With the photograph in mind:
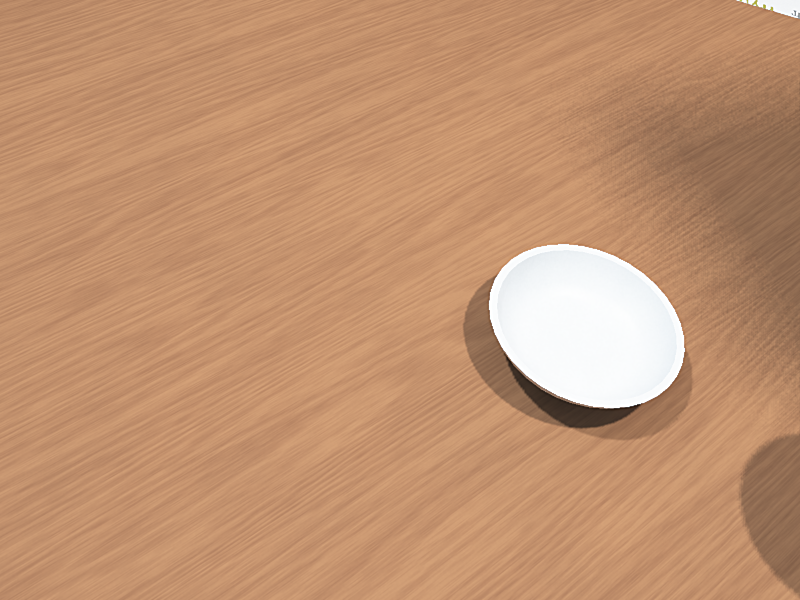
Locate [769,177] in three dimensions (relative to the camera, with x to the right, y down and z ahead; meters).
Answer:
(0.180, -0.060, 0.488)

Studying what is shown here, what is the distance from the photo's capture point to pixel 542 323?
1.307ft

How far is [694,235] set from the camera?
0.45 metres

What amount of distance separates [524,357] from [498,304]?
0.075ft

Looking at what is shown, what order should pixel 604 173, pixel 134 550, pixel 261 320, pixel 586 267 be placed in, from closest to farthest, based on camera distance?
pixel 134 550
pixel 261 320
pixel 586 267
pixel 604 173

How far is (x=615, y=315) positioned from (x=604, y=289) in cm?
1.2

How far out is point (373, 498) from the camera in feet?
1.12

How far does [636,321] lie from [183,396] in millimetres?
181

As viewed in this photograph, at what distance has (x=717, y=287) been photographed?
43.5 cm

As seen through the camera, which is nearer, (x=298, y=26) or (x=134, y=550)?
(x=134, y=550)

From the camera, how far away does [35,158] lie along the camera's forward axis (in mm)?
408

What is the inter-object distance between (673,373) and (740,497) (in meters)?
0.05

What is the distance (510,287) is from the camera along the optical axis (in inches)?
15.56

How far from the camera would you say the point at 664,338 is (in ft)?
1.29

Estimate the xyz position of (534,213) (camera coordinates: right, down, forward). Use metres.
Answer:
(0.059, -0.038, 0.442)

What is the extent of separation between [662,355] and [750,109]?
0.20m

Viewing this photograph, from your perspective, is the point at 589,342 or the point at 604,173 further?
the point at 604,173

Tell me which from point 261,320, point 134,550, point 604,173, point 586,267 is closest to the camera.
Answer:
point 134,550

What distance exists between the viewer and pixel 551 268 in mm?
407

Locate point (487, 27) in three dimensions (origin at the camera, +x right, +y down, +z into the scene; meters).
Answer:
(0.046, -0.142, 0.521)

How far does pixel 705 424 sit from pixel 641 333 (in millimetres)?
43

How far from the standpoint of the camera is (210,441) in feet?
1.13

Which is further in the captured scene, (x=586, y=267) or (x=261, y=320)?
(x=586, y=267)
